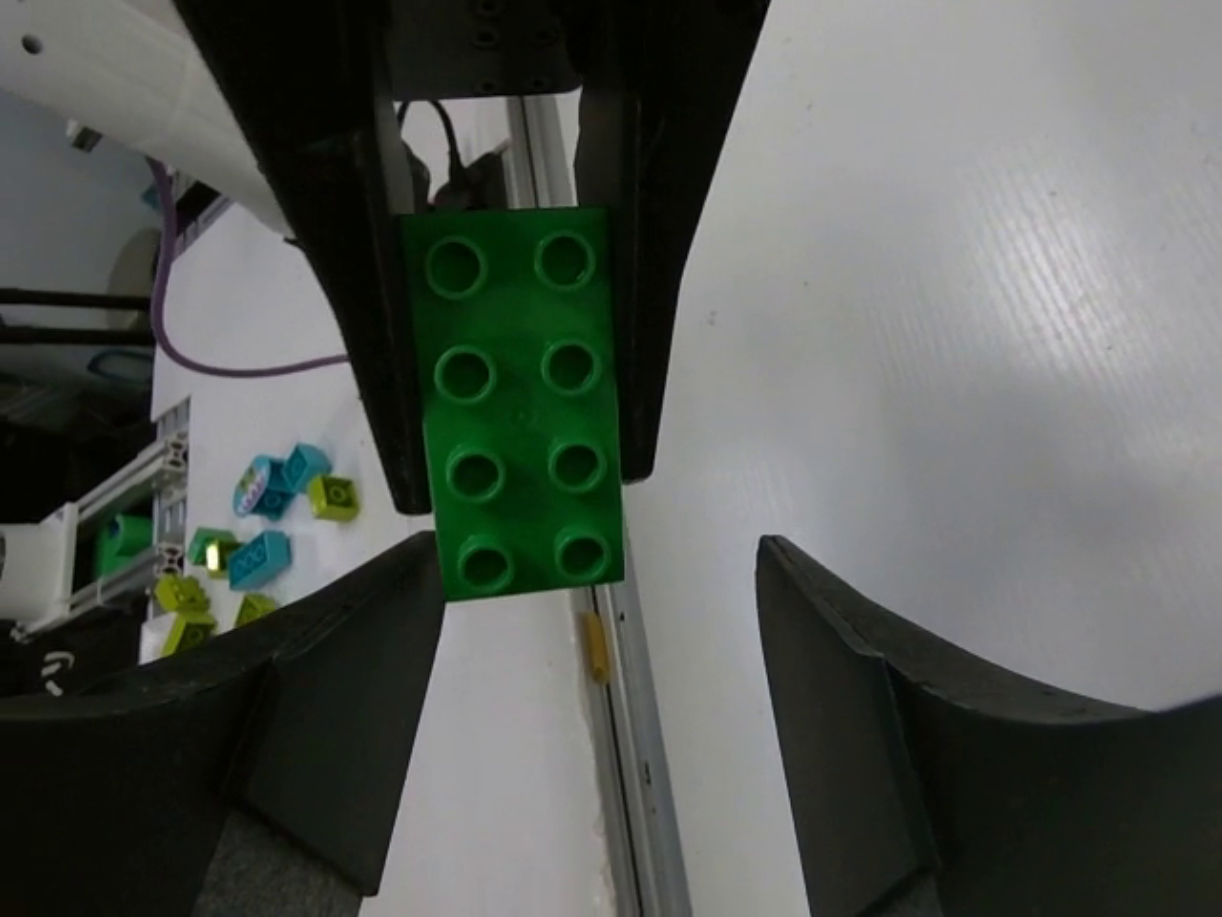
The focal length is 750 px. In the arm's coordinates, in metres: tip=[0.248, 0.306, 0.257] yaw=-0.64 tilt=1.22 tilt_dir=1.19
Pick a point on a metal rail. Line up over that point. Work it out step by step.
Metal rail: pixel (631, 767)
Spot straight below the gripper: (598, 549)
Error right in the image ≈ -0.162 m (as if seen from straight overhead; perspective puts the point's pixel right of the landing spot)
Error up in the image ≈ -0.078 m
Image right, in the arm's axes = (cos(yaw), sin(yaw)) = (cos(-0.64), sin(-0.64)) = (0.802, -0.597)
Image up, in the arm's axes = (-sin(yaw), cos(yaw)) = (0.597, 0.802)
Move = error right · image right + error up · image up = -0.162 · (0.802, -0.597) + (-0.078) · (0.597, 0.802) = (-0.176, 0.034) m
Target = tip + move = (0.248, 0.306) + (-0.176, 0.034) = (0.072, 0.340) m
Length of the move = √((-0.176)² + 0.034²) = 0.179 m
Lined up before the move (within 0.02 m)? 0.179 ≥ 0.02, so no
